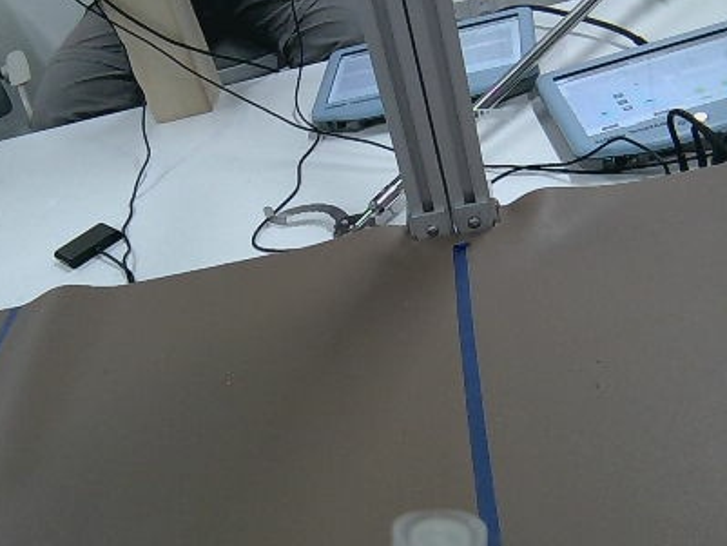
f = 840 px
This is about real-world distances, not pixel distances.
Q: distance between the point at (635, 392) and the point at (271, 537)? Around 22.6 cm.
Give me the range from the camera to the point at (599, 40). Around 109.9 cm.
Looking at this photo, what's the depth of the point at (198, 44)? Around 126.1 cm.
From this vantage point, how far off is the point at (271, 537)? Around 46.7 cm.
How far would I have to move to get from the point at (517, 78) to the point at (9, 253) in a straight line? Around 67.8 cm.
